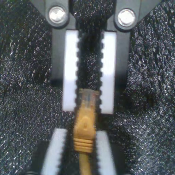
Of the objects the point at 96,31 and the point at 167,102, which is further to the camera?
the point at 96,31

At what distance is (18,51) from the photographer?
1.374 ft

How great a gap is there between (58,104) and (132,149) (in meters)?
0.146

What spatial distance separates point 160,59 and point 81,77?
14.0 cm

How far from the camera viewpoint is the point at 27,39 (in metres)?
0.420

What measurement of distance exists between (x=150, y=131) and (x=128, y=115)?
1.69 inches

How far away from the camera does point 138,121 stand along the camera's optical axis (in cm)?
37.5

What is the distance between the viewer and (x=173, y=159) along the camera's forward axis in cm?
35.7

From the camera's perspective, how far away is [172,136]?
0.364 m

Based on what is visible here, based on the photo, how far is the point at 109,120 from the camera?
1.246ft

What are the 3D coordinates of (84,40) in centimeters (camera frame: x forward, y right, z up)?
(40.8, -0.6, 8.5)

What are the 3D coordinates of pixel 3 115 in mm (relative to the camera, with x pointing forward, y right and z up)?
(406, -155, -51)

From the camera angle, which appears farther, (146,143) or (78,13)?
(78,13)

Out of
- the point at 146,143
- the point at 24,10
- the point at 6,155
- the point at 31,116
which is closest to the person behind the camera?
the point at 6,155

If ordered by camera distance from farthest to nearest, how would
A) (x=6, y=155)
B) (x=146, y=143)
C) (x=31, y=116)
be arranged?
(x=31, y=116), (x=146, y=143), (x=6, y=155)

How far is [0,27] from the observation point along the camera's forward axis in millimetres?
431

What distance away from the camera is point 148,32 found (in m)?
0.396

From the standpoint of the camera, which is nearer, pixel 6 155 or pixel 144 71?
pixel 6 155

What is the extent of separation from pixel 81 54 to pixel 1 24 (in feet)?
0.563

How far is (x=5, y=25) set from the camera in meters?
0.430

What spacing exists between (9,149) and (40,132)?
18.2 centimetres

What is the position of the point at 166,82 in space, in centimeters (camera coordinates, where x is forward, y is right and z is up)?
(38.1, 13.4, 0.8)

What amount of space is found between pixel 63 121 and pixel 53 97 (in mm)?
48
